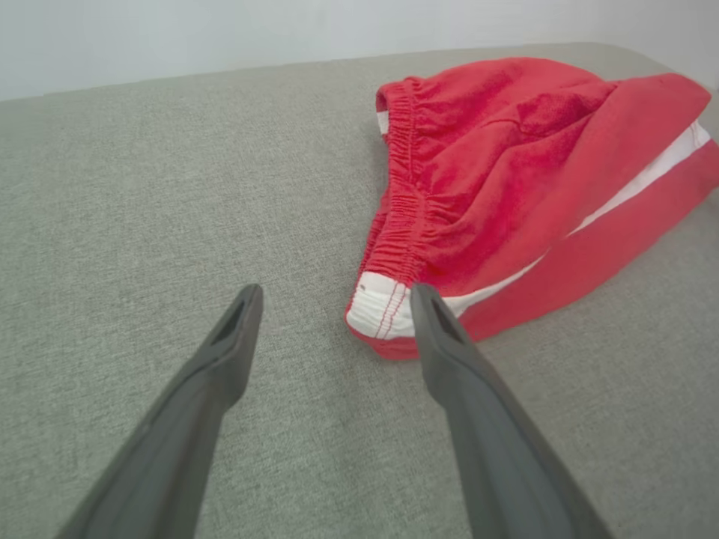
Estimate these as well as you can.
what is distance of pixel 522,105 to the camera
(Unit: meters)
0.244m.
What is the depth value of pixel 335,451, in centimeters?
14.6cm.
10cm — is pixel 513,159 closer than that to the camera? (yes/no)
No.
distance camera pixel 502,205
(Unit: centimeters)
19.2cm.
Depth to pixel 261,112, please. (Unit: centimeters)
29.1cm.
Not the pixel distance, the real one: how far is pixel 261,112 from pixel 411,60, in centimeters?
20.7cm.
